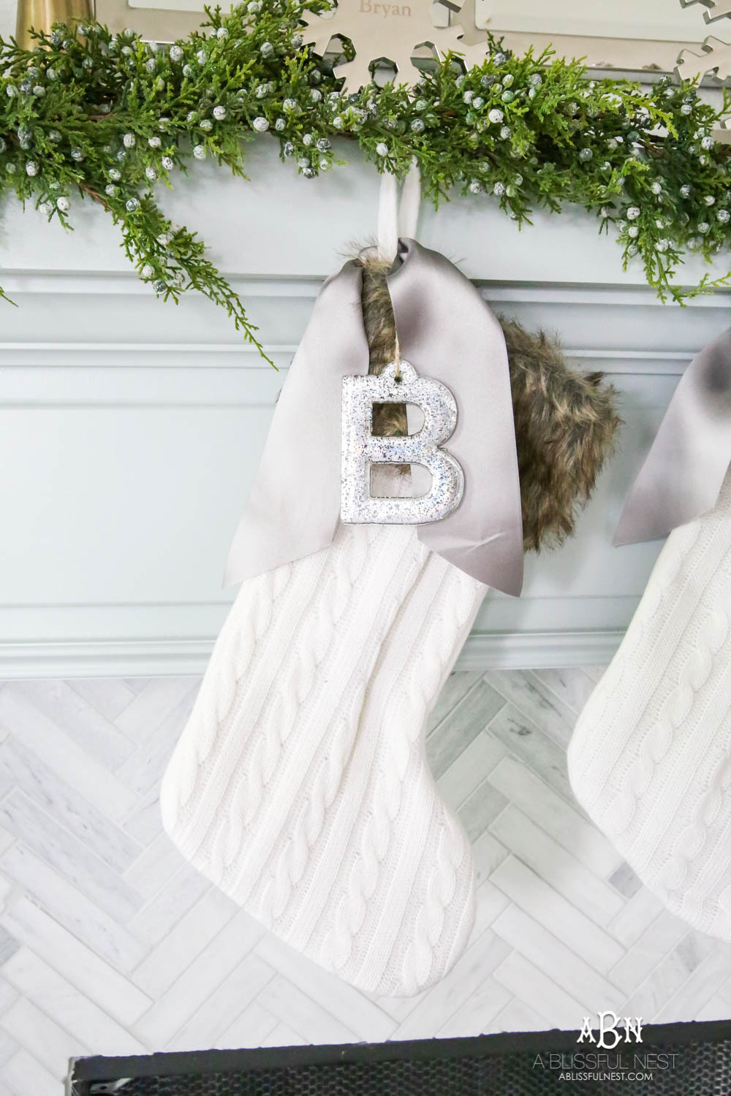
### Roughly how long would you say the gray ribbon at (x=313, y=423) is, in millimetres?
251 mm

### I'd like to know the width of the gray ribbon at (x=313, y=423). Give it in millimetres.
172 mm

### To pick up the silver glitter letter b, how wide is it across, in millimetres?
70 mm

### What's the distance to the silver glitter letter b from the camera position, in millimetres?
726 mm

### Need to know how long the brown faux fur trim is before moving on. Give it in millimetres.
219 mm

